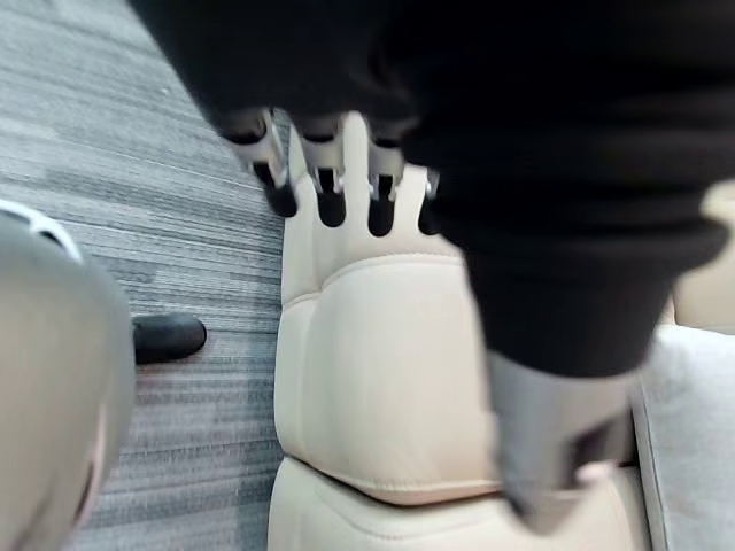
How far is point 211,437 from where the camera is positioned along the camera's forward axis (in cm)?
51.9

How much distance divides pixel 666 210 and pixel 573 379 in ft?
0.098

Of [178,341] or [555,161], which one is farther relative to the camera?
[178,341]

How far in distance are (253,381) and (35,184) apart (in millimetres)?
407

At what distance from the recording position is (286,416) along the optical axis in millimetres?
448

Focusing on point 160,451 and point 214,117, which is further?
point 160,451

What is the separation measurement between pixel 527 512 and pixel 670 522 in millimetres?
374

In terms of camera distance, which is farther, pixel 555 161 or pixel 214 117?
pixel 214 117

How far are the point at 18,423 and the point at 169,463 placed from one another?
43.4cm

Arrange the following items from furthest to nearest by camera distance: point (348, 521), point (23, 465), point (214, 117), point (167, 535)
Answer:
point (167, 535) > point (348, 521) > point (23, 465) > point (214, 117)

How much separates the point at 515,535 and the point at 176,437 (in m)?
0.455

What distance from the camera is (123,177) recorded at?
524 mm

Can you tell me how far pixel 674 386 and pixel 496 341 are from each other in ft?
1.409

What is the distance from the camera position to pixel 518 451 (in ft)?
0.246

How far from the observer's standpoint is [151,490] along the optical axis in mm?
476

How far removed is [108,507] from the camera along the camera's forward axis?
1.483 ft

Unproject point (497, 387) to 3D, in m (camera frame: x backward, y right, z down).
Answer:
(-0.068, 0.024, 0.020)

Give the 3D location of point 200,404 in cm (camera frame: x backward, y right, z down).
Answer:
(-52.0, -26.3, 17.6)

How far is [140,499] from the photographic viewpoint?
0.469 meters

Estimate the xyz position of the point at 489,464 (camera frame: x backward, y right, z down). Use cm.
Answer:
(-26.6, 8.7, 13.6)

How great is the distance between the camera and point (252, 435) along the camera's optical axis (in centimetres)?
54.2

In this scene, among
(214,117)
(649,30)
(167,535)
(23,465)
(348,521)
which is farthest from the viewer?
(167,535)

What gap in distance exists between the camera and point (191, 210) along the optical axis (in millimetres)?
557
